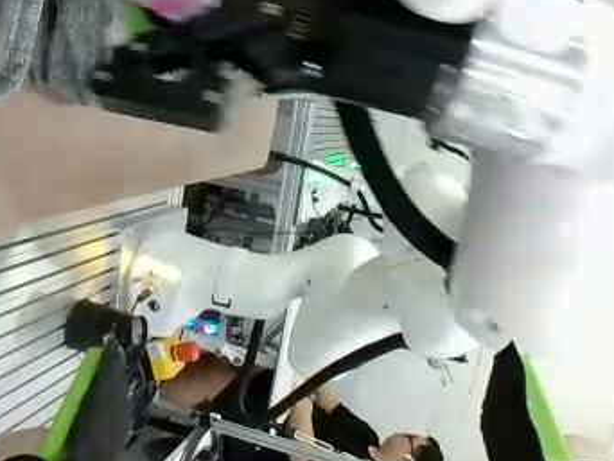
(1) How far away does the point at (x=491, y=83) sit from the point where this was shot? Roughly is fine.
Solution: 0.25 m.
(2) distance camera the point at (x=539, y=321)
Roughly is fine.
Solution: 0.34 m.
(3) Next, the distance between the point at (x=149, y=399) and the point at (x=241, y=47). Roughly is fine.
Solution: 1.05 m.
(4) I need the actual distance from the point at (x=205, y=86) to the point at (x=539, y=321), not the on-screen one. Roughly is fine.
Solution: 0.22 m.
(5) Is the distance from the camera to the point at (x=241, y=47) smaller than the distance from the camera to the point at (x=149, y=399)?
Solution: Yep.
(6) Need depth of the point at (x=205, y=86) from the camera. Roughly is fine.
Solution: 0.26 m.
